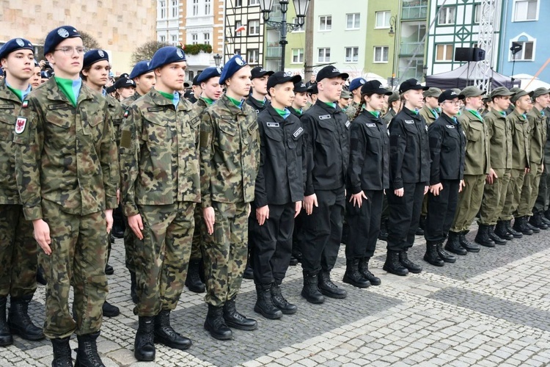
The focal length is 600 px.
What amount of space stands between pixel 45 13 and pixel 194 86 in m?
26.2

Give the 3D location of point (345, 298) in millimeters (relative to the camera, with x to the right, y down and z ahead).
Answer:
(751, 1219, 6348)

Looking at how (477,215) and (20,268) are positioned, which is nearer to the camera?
(20,268)

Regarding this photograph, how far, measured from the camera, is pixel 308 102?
1170 cm

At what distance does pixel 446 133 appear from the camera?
26.2 ft

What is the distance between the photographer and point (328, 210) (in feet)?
20.2

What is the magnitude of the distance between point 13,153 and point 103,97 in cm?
111

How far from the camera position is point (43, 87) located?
13.3 feet

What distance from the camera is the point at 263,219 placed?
5.46m

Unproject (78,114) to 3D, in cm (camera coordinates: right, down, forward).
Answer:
(-135, -47, 410)

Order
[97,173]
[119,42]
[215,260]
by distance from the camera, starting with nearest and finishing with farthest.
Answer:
[97,173], [215,260], [119,42]

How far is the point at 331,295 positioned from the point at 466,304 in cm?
142

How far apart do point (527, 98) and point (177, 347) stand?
24.3 feet

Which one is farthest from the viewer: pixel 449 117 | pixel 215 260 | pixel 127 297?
pixel 449 117

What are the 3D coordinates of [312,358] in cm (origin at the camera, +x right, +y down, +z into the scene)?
(30, 138, 471)

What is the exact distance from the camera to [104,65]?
587 centimetres

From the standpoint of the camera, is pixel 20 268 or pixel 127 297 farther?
pixel 127 297

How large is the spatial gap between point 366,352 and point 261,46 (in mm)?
51587

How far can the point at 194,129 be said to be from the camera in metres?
4.80

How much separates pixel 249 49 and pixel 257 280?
5190 cm

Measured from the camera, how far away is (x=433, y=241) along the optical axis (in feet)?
26.2

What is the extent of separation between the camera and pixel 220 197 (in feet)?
16.6

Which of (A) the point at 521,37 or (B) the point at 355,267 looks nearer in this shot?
(B) the point at 355,267
